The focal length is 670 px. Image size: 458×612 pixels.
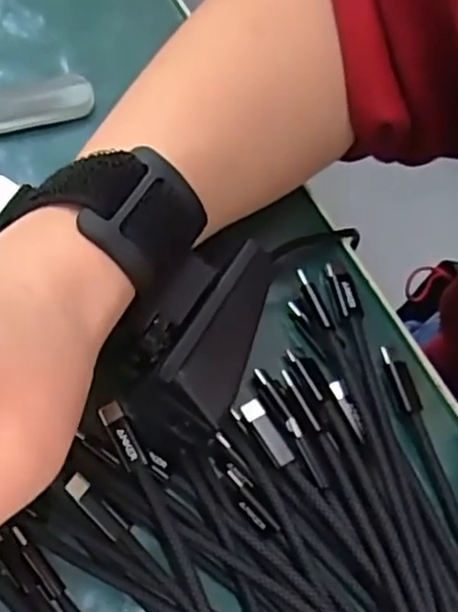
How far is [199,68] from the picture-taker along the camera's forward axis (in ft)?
0.818

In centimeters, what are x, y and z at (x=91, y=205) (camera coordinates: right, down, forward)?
(-3.8, -2.6, 18.3)

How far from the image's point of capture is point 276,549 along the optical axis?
0.227 m

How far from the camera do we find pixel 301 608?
221 millimetres

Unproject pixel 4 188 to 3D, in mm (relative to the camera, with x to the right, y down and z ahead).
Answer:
(-93, -47, 274)

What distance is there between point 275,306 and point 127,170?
0.344 ft

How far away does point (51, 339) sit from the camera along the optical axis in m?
0.154

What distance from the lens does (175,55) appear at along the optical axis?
0.816ft

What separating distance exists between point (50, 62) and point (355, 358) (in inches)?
7.38

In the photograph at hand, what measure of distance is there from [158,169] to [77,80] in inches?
4.99

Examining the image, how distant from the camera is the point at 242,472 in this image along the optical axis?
0.763 ft

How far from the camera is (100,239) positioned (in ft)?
0.604

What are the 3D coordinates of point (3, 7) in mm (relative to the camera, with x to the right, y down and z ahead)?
(-107, -137, 320)

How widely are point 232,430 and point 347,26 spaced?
142mm

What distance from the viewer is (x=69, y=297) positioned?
0.168 metres

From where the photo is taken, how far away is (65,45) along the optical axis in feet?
1.035
